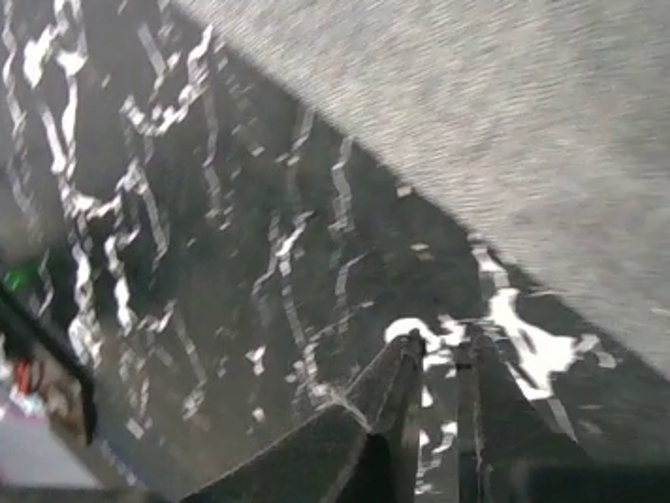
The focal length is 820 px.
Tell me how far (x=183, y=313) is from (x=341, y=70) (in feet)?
0.579

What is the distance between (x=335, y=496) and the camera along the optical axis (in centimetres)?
7.6

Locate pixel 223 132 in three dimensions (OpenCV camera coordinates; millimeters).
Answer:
(-37, -41, 294)

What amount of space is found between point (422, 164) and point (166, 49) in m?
0.116

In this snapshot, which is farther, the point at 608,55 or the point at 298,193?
the point at 298,193

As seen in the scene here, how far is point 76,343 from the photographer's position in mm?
495

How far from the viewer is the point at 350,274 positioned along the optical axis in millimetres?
275

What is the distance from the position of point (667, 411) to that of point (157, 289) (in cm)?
24.9

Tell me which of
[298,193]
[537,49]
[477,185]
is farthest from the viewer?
[298,193]

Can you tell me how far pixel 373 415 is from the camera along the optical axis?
10.2cm

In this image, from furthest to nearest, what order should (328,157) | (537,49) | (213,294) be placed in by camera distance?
(213,294) > (328,157) > (537,49)

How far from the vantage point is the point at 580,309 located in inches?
8.19

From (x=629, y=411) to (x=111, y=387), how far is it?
0.344 meters

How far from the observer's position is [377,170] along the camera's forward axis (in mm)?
244

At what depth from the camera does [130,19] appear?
30.4cm

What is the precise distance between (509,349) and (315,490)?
16.7 cm

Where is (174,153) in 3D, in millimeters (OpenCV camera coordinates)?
(-59, -37, 324)

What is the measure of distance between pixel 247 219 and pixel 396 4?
0.119m

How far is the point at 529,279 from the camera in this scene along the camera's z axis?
0.217 metres

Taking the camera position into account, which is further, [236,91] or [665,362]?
[236,91]

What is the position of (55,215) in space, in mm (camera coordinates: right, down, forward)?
(-135, -18, 433)

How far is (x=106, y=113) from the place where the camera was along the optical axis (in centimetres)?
34.8

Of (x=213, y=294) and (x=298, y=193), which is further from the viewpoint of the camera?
(x=213, y=294)
